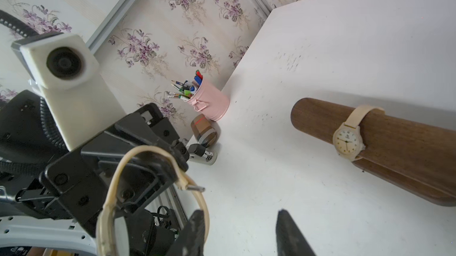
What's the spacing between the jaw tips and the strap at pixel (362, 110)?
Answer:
8.0 inches
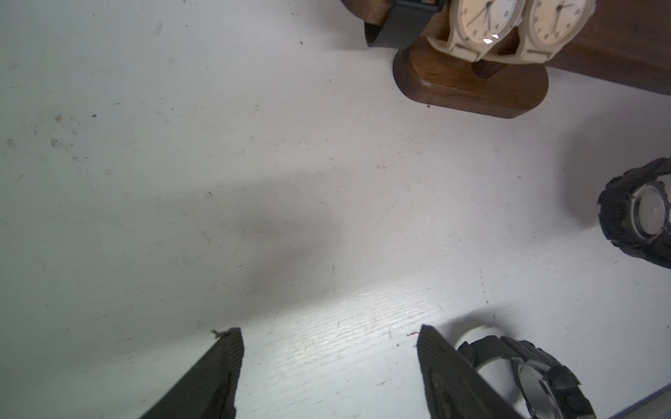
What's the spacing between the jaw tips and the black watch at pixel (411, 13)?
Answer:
5.4 inches
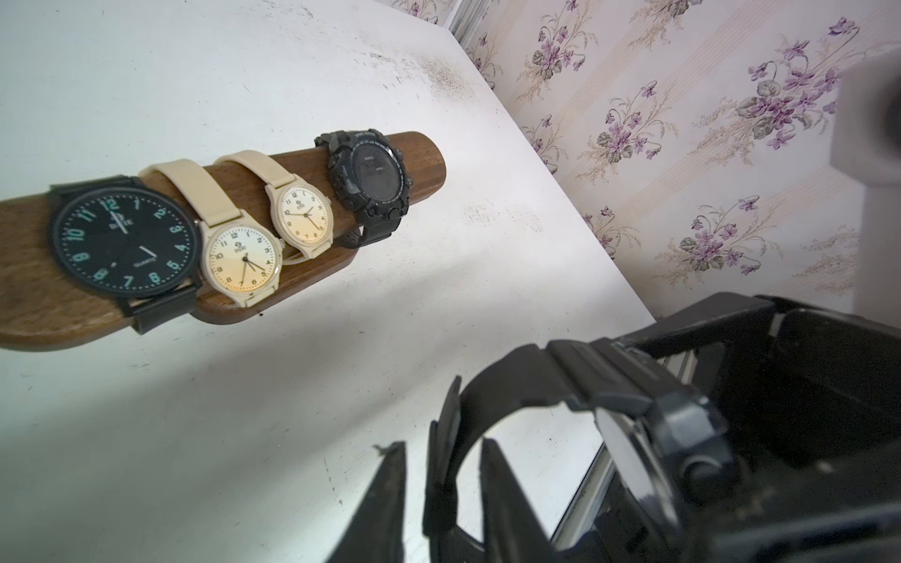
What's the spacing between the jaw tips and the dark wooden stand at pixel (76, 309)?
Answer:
5.2 inches
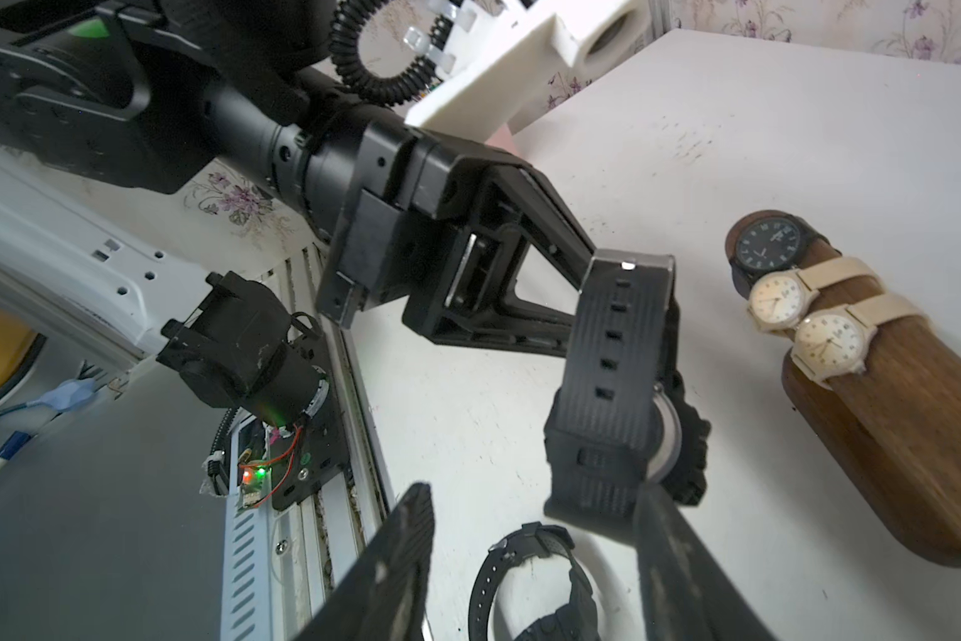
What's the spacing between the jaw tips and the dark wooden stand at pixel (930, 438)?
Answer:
8.1 inches
